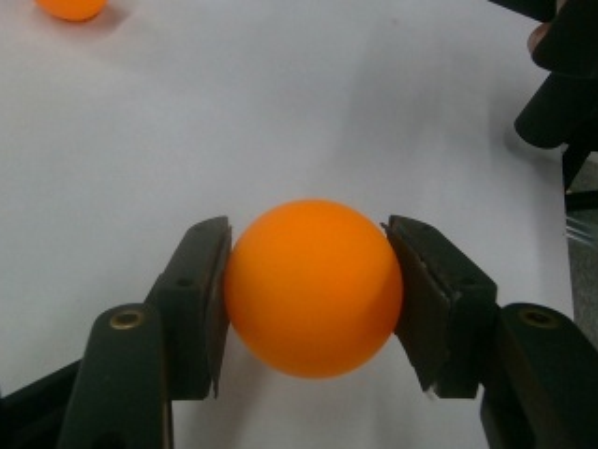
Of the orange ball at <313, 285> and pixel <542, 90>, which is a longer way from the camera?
Pixel <542, 90>
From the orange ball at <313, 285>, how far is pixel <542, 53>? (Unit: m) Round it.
0.07 m
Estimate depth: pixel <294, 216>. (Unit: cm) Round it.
7 cm
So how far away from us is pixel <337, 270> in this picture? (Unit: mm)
68 mm
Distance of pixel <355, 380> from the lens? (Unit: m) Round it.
0.13 m
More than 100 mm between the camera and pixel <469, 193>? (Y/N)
Y
